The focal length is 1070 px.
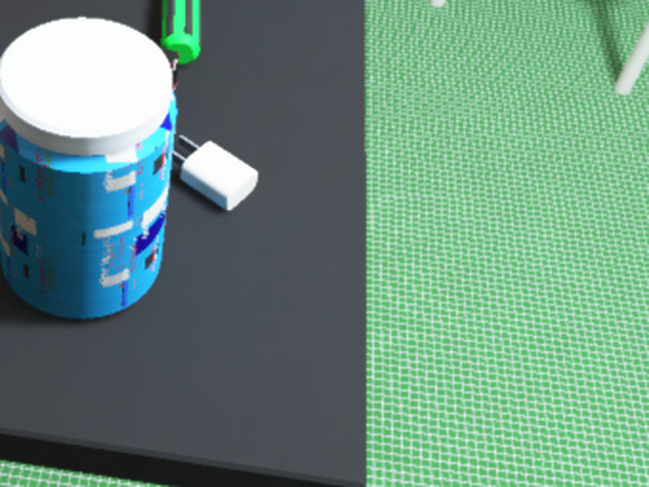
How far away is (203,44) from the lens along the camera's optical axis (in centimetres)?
67.2

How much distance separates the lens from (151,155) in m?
0.453

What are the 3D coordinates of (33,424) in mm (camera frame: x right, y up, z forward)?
(-133, -84, 484)

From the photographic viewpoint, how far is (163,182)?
48.2cm

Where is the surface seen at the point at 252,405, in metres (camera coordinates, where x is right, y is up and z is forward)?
(-0.034, -0.076, 0.513)

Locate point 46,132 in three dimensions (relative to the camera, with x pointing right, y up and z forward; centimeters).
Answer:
(-11.3, 4.5, 42.5)

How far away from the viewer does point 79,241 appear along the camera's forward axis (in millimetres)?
472

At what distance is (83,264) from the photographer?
0.485 metres

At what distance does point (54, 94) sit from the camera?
0.436 metres

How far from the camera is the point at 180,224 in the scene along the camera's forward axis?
57.5 centimetres

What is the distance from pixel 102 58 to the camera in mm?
455

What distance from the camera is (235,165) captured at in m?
0.587
